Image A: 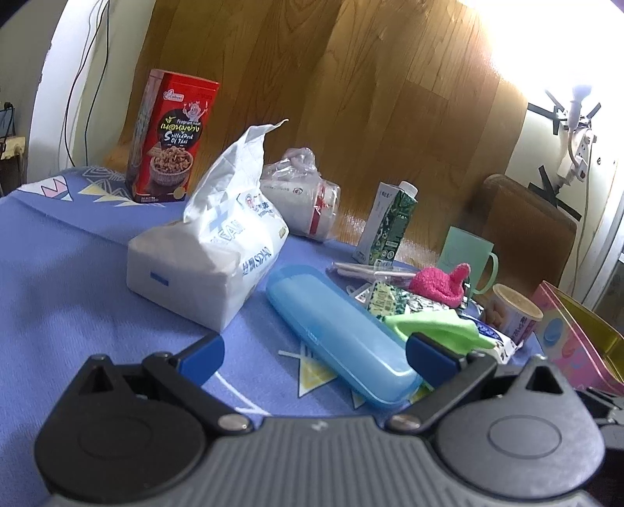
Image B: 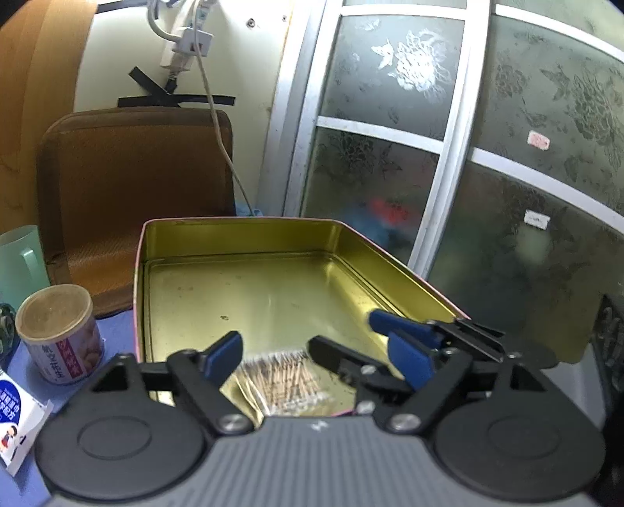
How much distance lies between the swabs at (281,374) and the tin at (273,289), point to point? 15.9 cm
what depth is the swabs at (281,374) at 22.0 cm
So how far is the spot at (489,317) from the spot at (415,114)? 35.9 cm
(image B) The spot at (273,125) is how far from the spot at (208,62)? 20.4 cm
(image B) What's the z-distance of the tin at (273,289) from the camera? 36.5 cm
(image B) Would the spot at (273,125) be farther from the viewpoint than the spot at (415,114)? yep
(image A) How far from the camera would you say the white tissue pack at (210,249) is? 16.4 cm
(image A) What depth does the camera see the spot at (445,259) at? 41.5 cm
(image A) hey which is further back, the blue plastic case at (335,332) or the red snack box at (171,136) the red snack box
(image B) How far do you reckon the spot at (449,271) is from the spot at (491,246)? 8.2 cm
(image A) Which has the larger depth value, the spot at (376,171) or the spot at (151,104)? the spot at (376,171)
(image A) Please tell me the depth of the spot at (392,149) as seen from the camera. 46.1 cm
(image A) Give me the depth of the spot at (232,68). 39.0 cm
